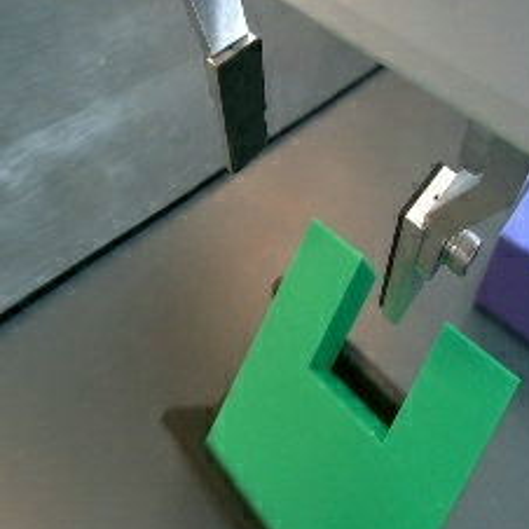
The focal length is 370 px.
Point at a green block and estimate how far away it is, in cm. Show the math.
Pixel: (356, 504)
Endpoints: (242, 366), (462, 485)
Apparent size = √((462 − 242)² + (485 − 366)²) = 250 px
True size ≈ 10.4 cm
Depth = focal length × true size / apparent size = 370 × 10.4 / 250 = 15.4 cm
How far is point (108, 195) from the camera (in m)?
0.30
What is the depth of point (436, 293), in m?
0.28
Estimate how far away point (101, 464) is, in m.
0.21
